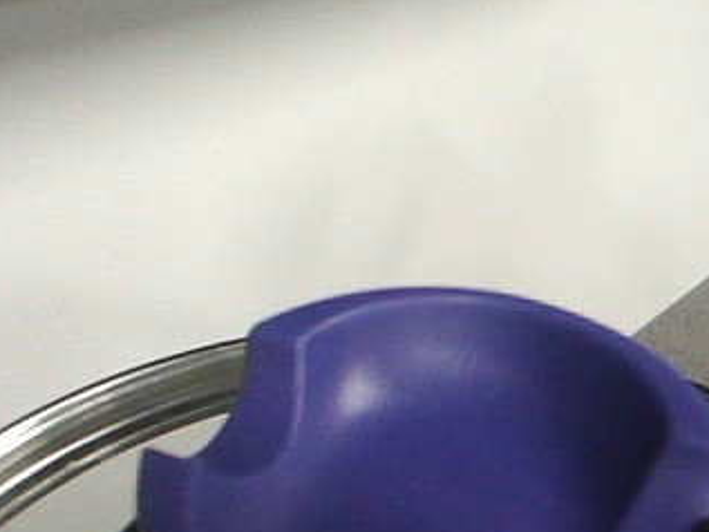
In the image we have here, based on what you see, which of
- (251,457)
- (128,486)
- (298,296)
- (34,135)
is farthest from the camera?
(298,296)

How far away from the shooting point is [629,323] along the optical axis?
654 millimetres

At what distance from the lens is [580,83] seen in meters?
0.535

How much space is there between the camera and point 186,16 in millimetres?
352

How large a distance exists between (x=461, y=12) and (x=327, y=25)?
0.078 m

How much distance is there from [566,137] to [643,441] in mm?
437

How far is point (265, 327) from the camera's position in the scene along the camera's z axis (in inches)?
5.22

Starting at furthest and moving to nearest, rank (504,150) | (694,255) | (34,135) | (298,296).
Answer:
(694,255), (504,150), (298,296), (34,135)

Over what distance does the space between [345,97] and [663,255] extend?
1.033ft

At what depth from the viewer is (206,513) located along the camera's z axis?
0.108 metres

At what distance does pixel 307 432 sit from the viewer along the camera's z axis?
123 millimetres

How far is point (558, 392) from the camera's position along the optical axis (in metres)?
0.128

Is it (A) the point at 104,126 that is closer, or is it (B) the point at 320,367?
(B) the point at 320,367

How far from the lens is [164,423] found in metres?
0.189

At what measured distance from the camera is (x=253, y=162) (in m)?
0.391

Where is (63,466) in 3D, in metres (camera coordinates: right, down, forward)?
(-0.047, 0.032, 0.183)

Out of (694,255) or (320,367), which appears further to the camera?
(694,255)

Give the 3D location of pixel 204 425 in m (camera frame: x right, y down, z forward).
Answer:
(-0.026, 0.028, 0.198)

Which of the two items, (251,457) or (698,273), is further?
(698,273)

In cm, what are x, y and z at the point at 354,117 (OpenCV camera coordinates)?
(0.0, -5.7, 42.4)

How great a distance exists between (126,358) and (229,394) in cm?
18.8

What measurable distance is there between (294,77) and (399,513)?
0.960 ft

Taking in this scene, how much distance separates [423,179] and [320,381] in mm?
343
